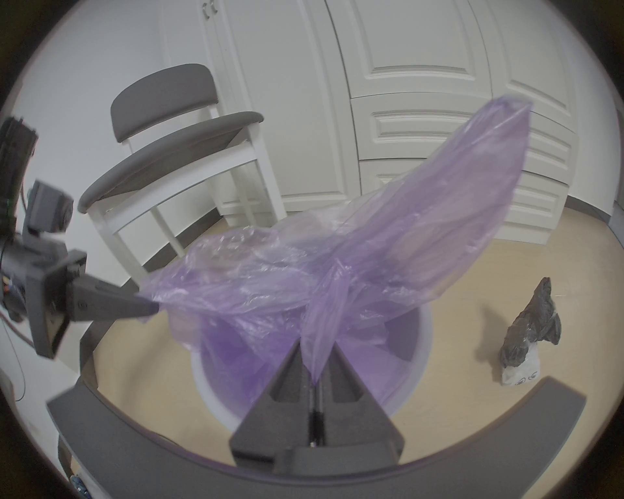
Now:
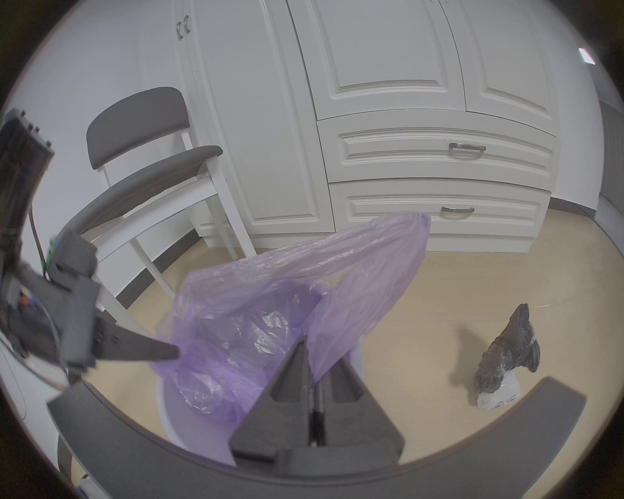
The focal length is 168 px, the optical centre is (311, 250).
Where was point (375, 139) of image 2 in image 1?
[407, 120]
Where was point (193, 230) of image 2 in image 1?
[215, 209]
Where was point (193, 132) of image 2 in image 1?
[221, 108]
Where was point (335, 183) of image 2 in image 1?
[366, 161]
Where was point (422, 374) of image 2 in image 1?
[449, 347]
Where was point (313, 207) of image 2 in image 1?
[341, 184]
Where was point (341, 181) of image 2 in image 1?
[371, 158]
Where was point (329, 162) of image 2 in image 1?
[361, 140]
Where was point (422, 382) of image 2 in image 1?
[449, 355]
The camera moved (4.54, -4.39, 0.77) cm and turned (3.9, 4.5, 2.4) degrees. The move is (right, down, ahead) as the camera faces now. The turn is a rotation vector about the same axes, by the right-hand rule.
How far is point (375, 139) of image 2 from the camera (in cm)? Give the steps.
Match in image 1: (407, 120)
Lens distortion: too large to triangulate
Depth by eye ≈ 37.3 cm
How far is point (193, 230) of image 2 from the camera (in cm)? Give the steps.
Match in image 1: (215, 209)
Lens distortion: too large to triangulate
Depth by eye ≈ 102.8 cm
